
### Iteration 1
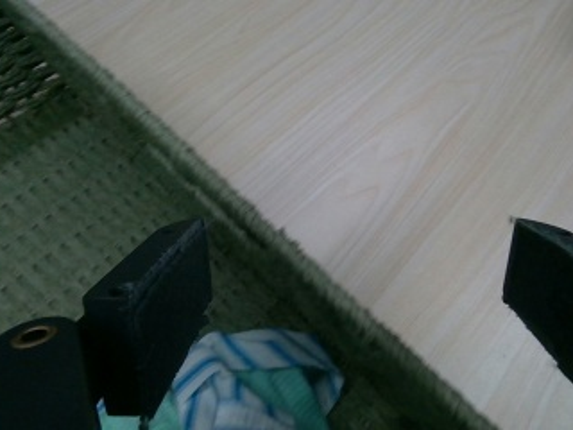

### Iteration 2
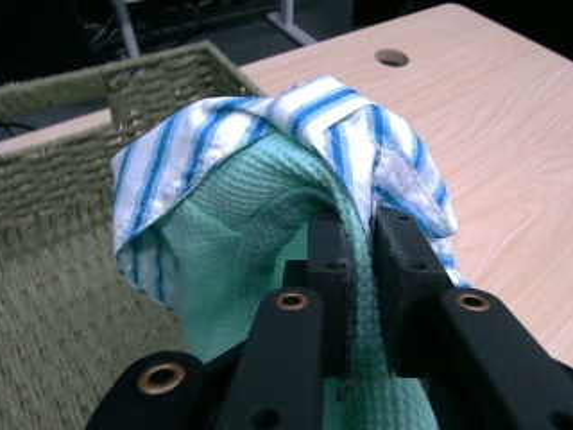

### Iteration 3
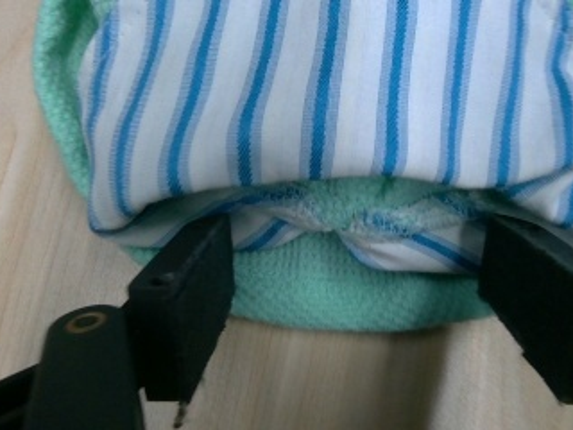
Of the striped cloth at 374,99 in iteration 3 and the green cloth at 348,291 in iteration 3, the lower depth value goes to the striped cloth.
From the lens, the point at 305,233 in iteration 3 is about 9.7 cm away.
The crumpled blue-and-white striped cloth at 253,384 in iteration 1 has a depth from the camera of 18.6 cm.
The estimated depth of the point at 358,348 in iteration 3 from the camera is 10.9 cm.
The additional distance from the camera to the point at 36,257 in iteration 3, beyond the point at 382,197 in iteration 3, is 3.0 cm.
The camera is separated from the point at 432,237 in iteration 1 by 25.0 cm.
